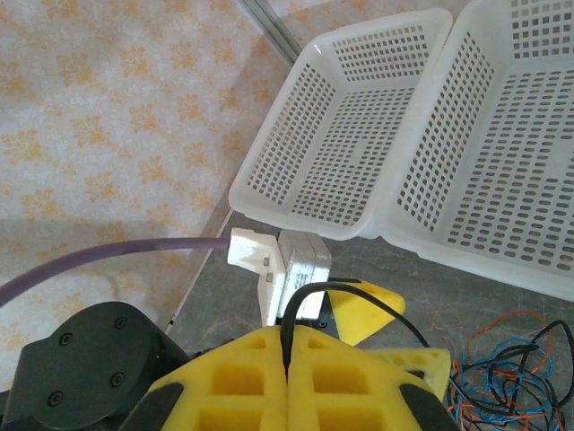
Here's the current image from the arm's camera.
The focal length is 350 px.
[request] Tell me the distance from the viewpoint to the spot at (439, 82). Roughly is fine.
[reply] About 0.42 m
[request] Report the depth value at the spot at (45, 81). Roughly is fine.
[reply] About 0.52 m
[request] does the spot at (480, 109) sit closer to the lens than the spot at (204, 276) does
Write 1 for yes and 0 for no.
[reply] 1
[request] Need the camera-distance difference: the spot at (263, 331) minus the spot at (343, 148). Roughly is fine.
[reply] About -0.51 m
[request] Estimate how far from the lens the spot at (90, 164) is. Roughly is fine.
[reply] About 0.59 m
